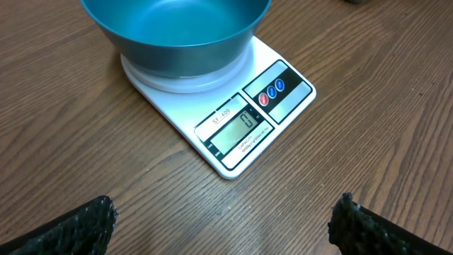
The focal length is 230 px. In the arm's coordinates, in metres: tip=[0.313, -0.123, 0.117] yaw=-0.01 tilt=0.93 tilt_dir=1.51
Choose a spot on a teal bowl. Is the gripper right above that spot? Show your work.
Teal bowl: pixel (181, 37)
Going straight down, the gripper lands at: (216, 229)
Gap right in the image ≈ -0.045 m
Gap up in the image ≈ 0.189 m
Image right, in the arm's axes = (cos(yaw), sin(yaw)) = (cos(-0.01), sin(-0.01)) = (1.000, -0.010)
Image up, in the arm's axes = (-sin(yaw), cos(yaw)) = (0.010, 1.000)
Move = gap right * image right + gap up * image up = -0.045 * (1.000, -0.010) + 0.189 * (0.010, 1.000) = (-0.043, 0.189) m
Target = tip + move = (0.313, -0.123) + (-0.043, 0.189) = (0.270, 0.066) m
Distance to move = sqrt((-0.043)^2 + 0.189^2) = 0.194 m
Lined up (within 0.02 m)? 0.194 >= 0.02, so no
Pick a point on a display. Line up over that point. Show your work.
Display: pixel (241, 125)
Going straight down, the gripper lands at: (216, 229)
Gap right in the image ≈ 0.022 m
Gap up in the image ≈ 0.097 m
Image right, in the arm's axes = (cos(yaw), sin(yaw)) = (cos(-0.01), sin(-0.01)) = (1.000, -0.010)
Image up, in the arm's axes = (-sin(yaw), cos(yaw)) = (0.010, 1.000)
Move = gap right * image right + gap up * image up = 0.022 * (1.000, -0.010) + 0.097 * (0.010, 1.000) = (0.023, 0.097) m
Target = tip + move = (0.313, -0.123) + (0.023, 0.097) = (0.336, -0.026) m
Distance to move = sqrt(0.023^2 + 0.097^2) = 0.100 m
Lined up to begin with (within 0.02 m)? 0.100 >= 0.02, so no
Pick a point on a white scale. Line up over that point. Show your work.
White scale: pixel (231, 107)
Going straight down, the gripper lands at: (216, 229)
Gap right in the image ≈ 0.012 m
Gap up in the image ≈ 0.115 m
Image right, in the arm's axes = (cos(yaw), sin(yaw)) = (cos(-0.01), sin(-0.01)) = (1.000, -0.010)
Image up, in the arm's axes = (-sin(yaw), cos(yaw)) = (0.010, 1.000)
Move = gap right * image right + gap up * image up = 0.012 * (1.000, -0.010) + 0.115 * (0.010, 1.000) = (0.013, 0.115) m
Target = tip + move = (0.313, -0.123) + (0.013, 0.115) = (0.326, -0.008) m
Distance to move = sqrt(0.013^2 + 0.115^2) = 0.116 m
Lined up to begin with (within 0.02 m)? 0.116 >= 0.02, so no
